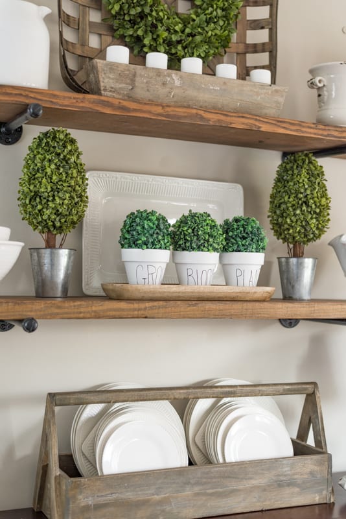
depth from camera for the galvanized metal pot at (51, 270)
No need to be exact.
2.1 m
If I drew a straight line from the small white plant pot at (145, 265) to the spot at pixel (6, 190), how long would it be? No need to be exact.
0.4 m
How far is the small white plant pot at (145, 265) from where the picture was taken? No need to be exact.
2.2 m
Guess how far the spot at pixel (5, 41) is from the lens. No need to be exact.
2.0 m
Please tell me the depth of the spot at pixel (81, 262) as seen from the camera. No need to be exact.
2.3 m
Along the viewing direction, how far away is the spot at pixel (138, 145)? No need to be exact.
2.4 m
